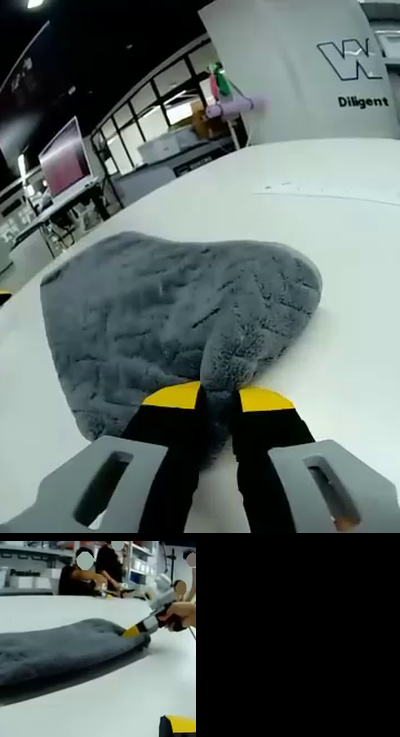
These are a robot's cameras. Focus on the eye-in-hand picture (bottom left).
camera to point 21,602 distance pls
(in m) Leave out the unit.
0.893

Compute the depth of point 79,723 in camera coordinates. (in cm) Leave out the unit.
19.0

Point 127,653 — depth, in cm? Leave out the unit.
41.7

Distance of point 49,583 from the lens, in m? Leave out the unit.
2.488

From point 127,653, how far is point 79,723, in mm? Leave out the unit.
249

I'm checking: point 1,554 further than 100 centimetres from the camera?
yes

